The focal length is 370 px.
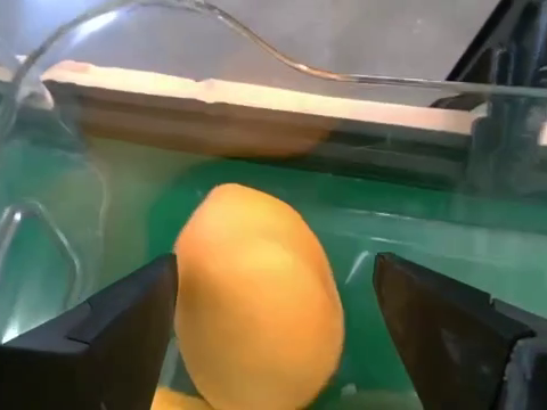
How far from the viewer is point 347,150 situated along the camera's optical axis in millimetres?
167

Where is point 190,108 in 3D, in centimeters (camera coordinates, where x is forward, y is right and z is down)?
(16.9, -3.8, -4.5)

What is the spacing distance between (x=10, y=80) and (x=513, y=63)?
23.3cm

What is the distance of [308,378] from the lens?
4.40 inches

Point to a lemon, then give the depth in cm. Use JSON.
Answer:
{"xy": [258, 297], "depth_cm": 10.6}

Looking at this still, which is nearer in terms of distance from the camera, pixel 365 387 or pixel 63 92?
pixel 365 387

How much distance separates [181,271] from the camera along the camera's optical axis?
113mm

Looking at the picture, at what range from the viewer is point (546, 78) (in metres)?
0.142

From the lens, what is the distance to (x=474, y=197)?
16.7 centimetres

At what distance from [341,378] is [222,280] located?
0.073 m

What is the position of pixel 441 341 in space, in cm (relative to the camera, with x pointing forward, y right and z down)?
(7.8, 3.4, 2.8)

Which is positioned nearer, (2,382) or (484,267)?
(2,382)

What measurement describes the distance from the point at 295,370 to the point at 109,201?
120 millimetres

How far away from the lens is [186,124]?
0.172m

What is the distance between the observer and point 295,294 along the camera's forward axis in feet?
0.357

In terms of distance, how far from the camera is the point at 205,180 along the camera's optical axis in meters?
0.176

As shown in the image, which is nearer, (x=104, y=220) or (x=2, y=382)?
(x=2, y=382)

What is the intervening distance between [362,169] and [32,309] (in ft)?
0.540
